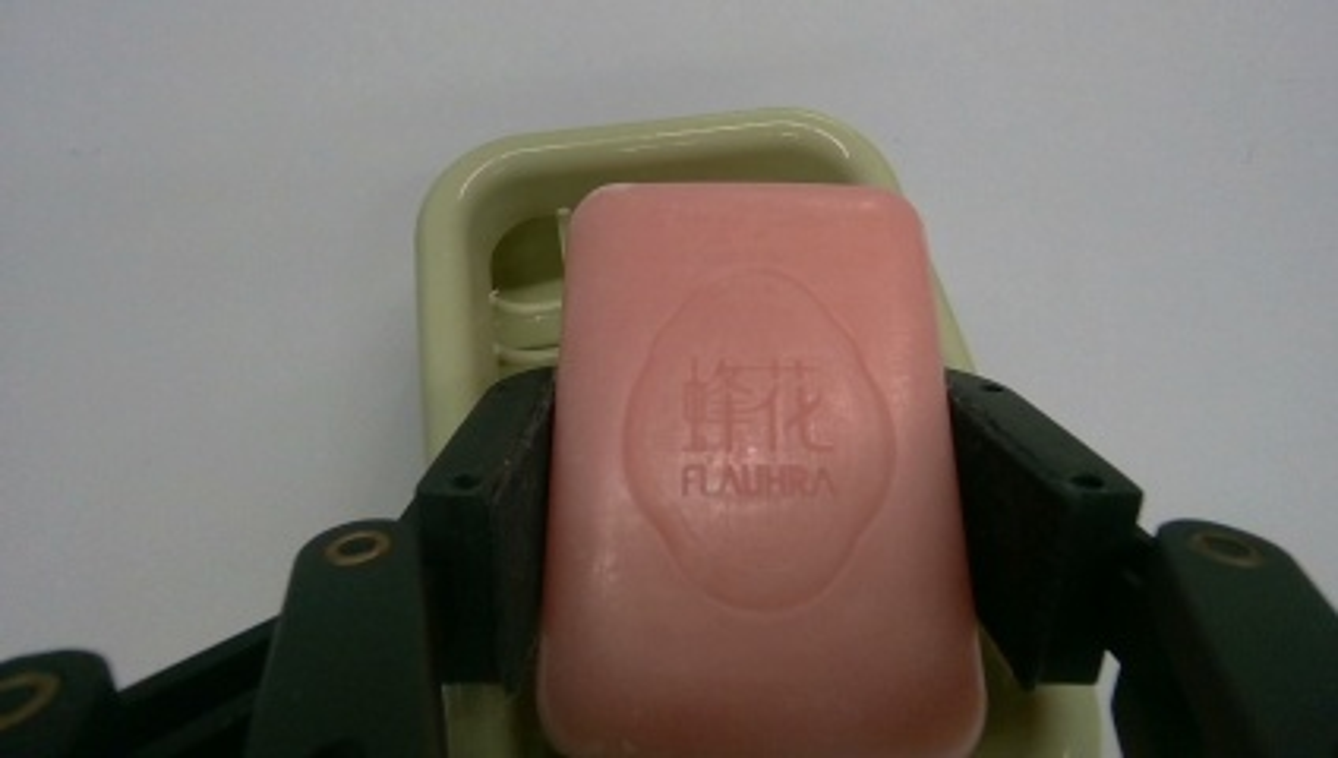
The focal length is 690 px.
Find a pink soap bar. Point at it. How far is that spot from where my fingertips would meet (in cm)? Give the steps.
Where the fingertips would meet: pixel (727, 425), depth ≈ 11.4 cm
Pink soap bar: pixel (758, 620), depth ≈ 6.9 cm
Forward = object depth - fingertip depth = 6.9 - 11.4 = -4.5 cm
Right of the fingertips ≈ -0.1 cm
Down from the fingertips ≈ 1.7 cm
Total distance = √(forward² + right² + down²) = √((-4.5)² + (-0.1)² + 1.7²) = 4.8 cm
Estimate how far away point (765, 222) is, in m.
0.08
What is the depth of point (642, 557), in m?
0.07
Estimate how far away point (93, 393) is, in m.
0.13
